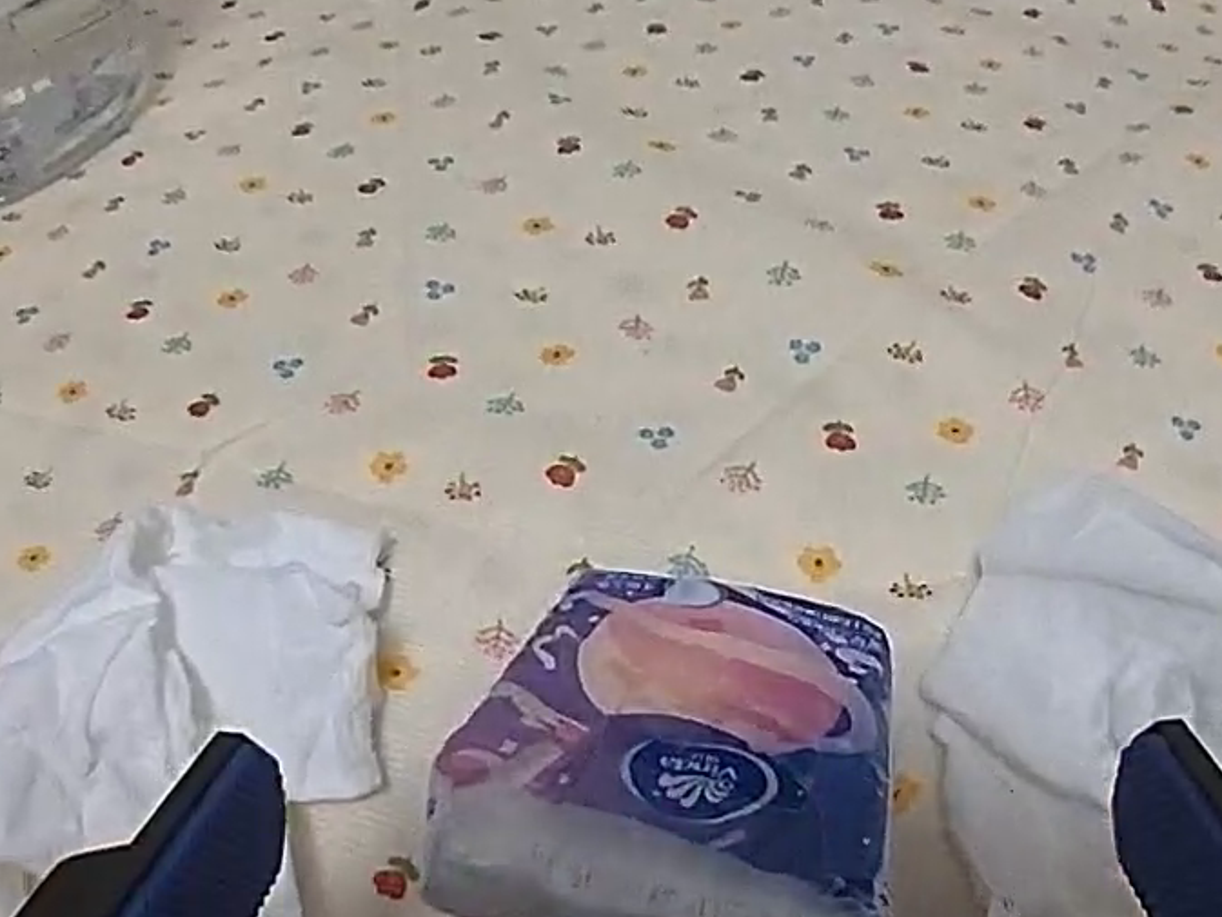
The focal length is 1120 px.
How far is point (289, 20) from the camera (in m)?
0.38
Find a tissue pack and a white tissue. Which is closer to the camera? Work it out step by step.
Tissue pack: pixel (669, 787), depth ≈ 13.1 cm
White tissue: pixel (204, 623), depth ≈ 17.7 cm
Depths: 13.1 < 17.7
Closer: tissue pack
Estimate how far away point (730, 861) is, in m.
0.12
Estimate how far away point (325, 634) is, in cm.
17.9
